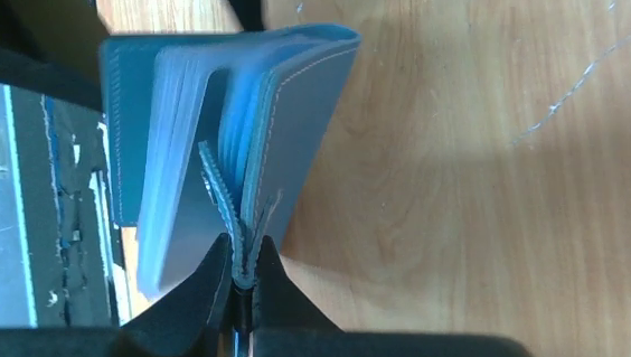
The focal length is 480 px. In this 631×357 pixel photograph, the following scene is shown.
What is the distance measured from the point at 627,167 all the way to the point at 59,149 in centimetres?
31.5

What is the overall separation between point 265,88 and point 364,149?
8.8 cm

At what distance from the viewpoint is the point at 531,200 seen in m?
0.159

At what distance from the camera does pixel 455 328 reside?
0.174 meters

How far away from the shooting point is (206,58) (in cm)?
11.7

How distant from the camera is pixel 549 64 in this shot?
155 millimetres

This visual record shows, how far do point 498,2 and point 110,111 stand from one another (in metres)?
0.127

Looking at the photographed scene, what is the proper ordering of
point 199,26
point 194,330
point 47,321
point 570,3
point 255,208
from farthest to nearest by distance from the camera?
point 47,321
point 199,26
point 570,3
point 255,208
point 194,330

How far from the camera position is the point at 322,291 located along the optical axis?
0.204 meters

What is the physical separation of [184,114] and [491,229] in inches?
4.22

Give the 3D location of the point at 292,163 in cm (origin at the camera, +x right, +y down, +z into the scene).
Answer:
(-0.7, -0.4, 14.0)

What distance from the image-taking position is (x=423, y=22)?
0.175 m

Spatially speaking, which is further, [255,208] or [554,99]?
[554,99]

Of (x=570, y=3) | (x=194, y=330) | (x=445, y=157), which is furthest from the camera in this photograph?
(x=445, y=157)

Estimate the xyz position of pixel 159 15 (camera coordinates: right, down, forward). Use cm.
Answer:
(-8.4, -8.8, 25.3)

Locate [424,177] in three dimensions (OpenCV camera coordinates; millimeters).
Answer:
(39, 0, 178)

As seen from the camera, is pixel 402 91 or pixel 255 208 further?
pixel 402 91

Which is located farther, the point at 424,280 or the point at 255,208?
the point at 424,280

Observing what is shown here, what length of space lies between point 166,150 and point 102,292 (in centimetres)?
20.4

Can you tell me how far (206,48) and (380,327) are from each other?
12.6 cm

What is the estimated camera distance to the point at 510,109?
161 mm

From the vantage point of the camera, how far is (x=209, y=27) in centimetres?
23.2

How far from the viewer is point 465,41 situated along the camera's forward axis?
168 millimetres
